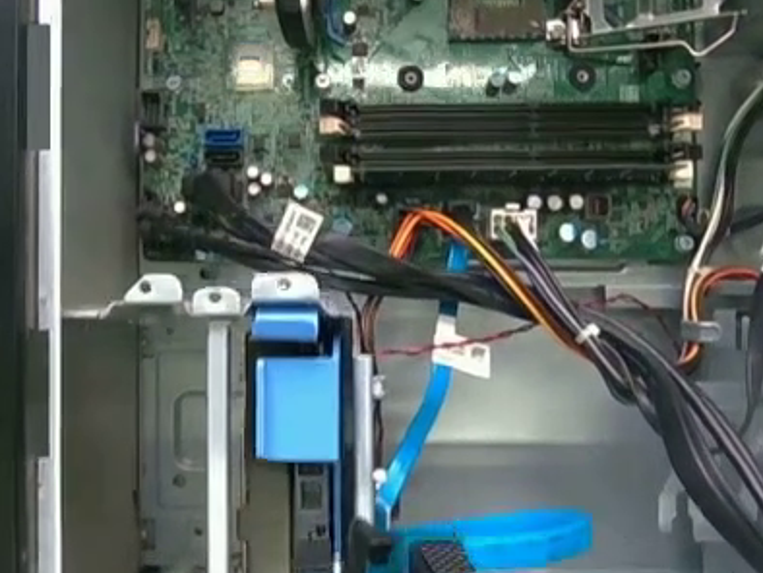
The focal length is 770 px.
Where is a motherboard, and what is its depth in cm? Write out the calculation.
Position in the image: (413, 6)
Edges: (144, 35), (698, 35)
Size in pixels = 698 - 144 = 554 px
Actual size ≈ 23.9 cm
Distance = focal length × actual size / size in pixels = 770 × 23.9 / 554 = 33.2 cm
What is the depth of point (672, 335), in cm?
33.7
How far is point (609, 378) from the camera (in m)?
0.28
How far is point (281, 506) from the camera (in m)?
0.20
